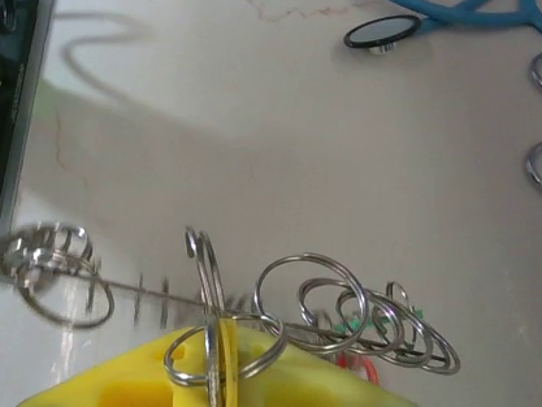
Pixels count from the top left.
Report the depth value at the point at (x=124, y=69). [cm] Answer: 31.8 cm
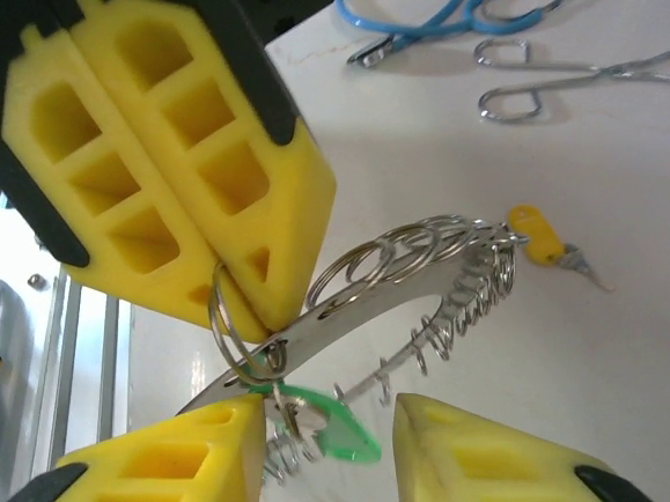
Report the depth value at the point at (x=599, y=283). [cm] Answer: 27.4 cm
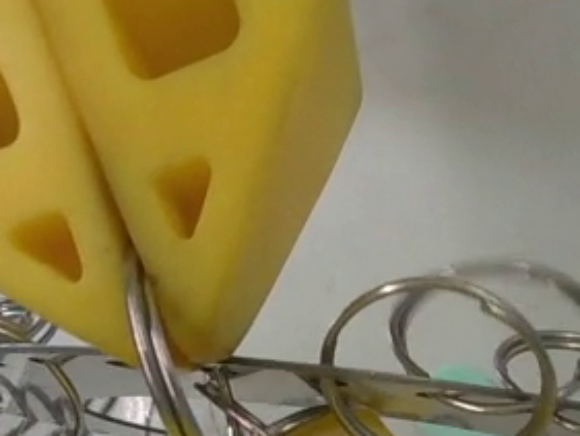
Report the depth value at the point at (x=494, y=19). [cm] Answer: 27.3 cm
